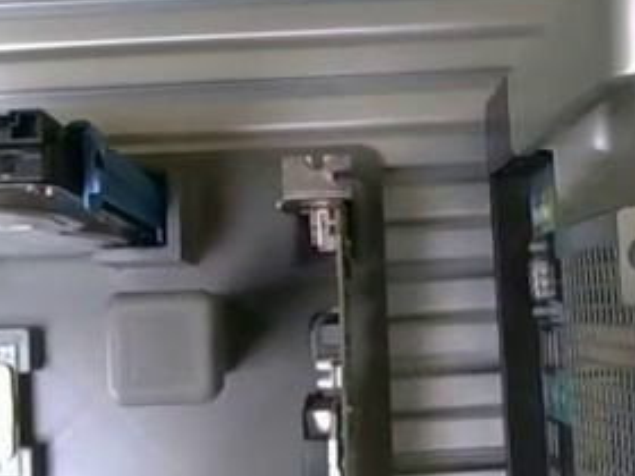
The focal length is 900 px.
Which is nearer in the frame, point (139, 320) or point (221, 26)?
point (139, 320)

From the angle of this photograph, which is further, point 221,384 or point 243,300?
point 243,300

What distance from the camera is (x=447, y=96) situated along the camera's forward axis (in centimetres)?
38.0

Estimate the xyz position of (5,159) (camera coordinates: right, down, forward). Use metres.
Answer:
(-0.077, -0.019, 0.221)

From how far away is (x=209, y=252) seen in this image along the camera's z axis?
36.9cm

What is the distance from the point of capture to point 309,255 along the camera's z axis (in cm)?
36.5

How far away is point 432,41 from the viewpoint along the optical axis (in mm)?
382

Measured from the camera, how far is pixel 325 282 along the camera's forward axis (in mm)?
368

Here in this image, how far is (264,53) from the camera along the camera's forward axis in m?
0.383

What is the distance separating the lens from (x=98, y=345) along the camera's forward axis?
1.197 ft

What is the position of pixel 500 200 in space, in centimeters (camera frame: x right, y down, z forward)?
(7.4, -1.5, 36.1)

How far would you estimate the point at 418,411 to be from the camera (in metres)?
0.370

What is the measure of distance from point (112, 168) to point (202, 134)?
12.2 cm

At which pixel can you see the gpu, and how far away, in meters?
(339, 395), 0.291 meters

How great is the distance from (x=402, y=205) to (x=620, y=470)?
15.0cm

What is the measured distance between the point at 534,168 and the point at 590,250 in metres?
0.066

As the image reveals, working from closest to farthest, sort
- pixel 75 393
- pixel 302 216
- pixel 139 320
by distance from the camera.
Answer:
pixel 139 320, pixel 302 216, pixel 75 393

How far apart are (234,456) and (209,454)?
0.010 m
